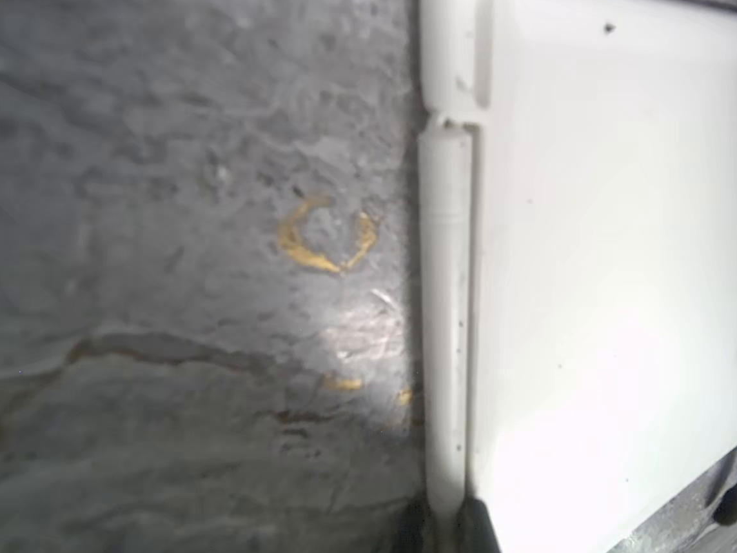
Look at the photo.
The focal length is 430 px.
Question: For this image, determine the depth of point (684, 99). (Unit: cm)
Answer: Looks like 7.3 cm.

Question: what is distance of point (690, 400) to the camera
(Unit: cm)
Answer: The depth is 11.3 cm.

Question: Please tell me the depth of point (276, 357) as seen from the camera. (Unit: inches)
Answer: Roughly 2.6 in.

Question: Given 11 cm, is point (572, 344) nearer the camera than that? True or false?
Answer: true

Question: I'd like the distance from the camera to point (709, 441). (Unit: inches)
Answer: It's 5.2 in away.

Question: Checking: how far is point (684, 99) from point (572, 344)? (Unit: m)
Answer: Around 0.049 m.

